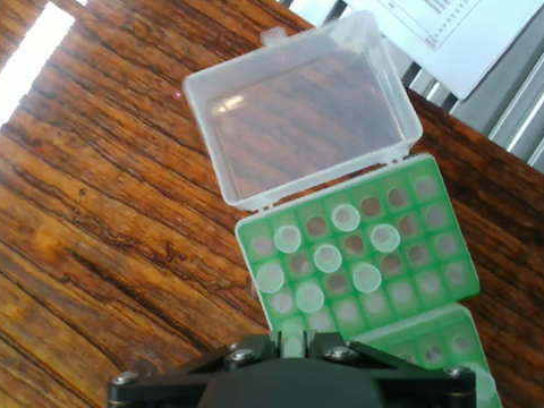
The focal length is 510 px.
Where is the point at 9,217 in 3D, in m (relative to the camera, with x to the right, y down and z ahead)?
(-0.217, 0.011, 0.439)

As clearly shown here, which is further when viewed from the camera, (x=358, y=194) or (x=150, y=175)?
(x=150, y=175)

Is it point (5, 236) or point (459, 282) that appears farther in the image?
point (5, 236)

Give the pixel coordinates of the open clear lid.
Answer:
(298, 108)

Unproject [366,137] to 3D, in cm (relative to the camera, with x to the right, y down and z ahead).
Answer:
(7.5, -5.3, 40.2)

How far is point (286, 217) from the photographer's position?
0.953 feet

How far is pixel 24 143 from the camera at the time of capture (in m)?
0.436

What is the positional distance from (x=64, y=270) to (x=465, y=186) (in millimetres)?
341

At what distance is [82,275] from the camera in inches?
17.25

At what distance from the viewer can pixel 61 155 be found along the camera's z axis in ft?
1.427

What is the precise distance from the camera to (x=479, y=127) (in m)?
0.416

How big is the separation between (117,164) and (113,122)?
0.035 meters

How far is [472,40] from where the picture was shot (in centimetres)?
41.1

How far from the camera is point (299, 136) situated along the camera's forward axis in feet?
1.318

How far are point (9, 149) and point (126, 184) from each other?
10.0cm

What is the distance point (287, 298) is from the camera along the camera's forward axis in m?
0.288

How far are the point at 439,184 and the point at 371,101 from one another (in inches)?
5.27
